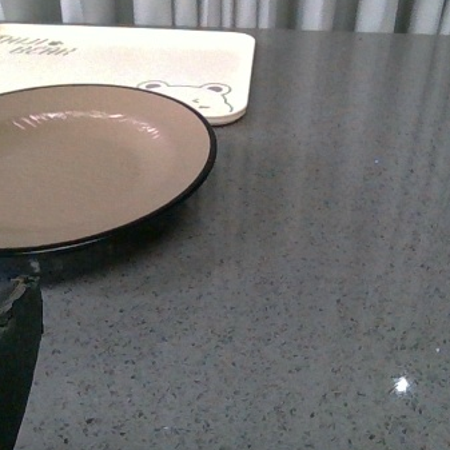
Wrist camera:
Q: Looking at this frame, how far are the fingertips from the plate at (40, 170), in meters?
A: 0.319 meters.
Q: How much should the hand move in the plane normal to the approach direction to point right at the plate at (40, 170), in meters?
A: Left: 0.129 meters; down: 0.124 meters.
